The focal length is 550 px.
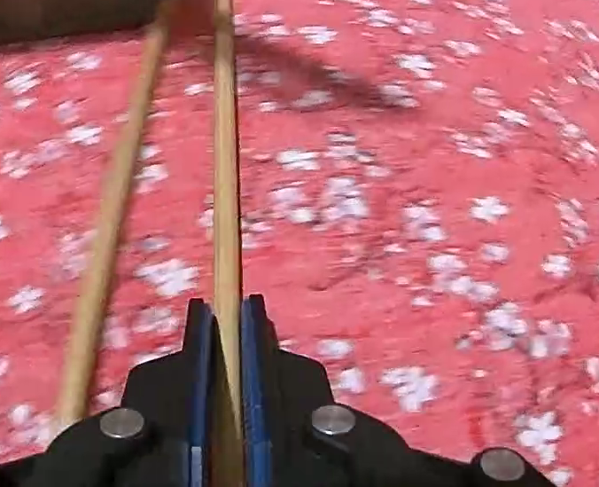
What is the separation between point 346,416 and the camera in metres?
0.08

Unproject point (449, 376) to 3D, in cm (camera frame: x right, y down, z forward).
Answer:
(3.7, 3.3, 12.9)

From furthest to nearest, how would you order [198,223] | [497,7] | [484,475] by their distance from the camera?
[497,7], [198,223], [484,475]

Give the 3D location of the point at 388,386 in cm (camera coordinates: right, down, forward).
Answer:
(2.2, 3.4, 12.7)

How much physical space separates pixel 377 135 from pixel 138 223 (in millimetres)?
78

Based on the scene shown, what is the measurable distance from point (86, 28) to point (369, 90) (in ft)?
0.37

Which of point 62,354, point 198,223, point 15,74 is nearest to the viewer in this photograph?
point 62,354

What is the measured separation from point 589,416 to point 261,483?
3.75 inches

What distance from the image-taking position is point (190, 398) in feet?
0.29

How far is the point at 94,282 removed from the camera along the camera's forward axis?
0.13m

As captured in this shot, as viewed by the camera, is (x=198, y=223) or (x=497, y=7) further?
(x=497, y=7)

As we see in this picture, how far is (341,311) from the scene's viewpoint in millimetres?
137

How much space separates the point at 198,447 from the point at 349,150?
110 millimetres

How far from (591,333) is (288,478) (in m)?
0.10

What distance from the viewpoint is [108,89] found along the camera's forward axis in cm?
17.5

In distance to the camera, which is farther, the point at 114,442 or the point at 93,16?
the point at 93,16

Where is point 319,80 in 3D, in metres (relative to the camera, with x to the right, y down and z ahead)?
(0.008, -0.055, 0.182)

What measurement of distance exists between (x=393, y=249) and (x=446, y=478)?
0.08 metres

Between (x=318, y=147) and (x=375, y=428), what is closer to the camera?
(x=375, y=428)

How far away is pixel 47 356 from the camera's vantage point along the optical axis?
0.408 feet

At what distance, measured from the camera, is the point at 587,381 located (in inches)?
5.04

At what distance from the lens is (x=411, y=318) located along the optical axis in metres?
0.14

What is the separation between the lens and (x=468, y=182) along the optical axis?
161mm
